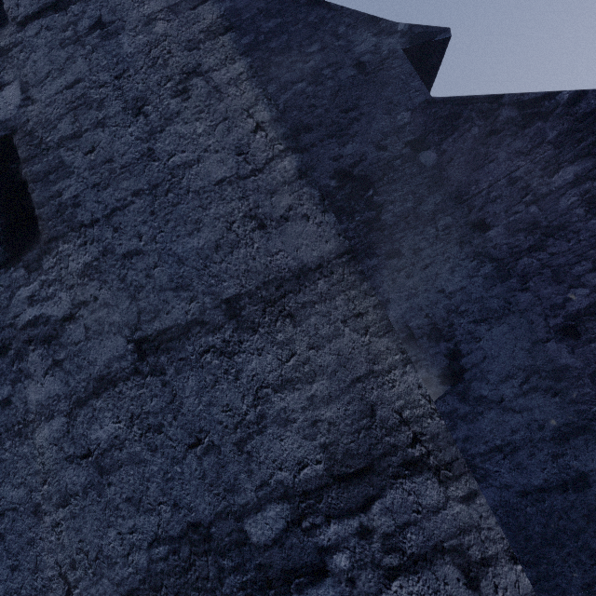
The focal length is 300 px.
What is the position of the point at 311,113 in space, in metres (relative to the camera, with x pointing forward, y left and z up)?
(4.36, -0.20, 2.70)

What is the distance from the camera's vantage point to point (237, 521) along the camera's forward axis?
137cm

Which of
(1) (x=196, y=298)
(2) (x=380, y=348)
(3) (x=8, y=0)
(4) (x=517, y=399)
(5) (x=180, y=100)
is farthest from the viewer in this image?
(4) (x=517, y=399)

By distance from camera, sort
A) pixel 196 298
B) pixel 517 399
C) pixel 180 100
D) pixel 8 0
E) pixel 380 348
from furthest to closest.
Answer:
1. pixel 517 399
2. pixel 8 0
3. pixel 180 100
4. pixel 196 298
5. pixel 380 348

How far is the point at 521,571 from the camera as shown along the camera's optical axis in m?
1.20

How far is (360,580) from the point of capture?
127cm

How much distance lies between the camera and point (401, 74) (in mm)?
4246

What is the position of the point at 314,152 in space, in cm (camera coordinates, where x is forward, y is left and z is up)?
(426, -23, 208)

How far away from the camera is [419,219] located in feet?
12.8

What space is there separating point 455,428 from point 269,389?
3065 mm

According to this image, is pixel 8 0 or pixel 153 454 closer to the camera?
pixel 153 454

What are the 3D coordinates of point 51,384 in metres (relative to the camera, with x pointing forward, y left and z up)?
(1.58, 1.31, -0.46)

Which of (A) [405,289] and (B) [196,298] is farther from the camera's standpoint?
(A) [405,289]

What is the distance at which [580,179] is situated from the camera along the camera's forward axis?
3094mm

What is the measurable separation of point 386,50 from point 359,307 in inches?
187

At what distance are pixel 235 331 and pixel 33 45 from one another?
2.38m

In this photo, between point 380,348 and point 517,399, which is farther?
point 517,399

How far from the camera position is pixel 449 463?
129cm

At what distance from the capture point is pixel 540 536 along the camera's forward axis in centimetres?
323

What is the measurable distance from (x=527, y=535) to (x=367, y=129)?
5275 millimetres

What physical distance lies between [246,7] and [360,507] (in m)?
6.72

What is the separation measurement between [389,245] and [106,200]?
319 cm

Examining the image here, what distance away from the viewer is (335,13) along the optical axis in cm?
455
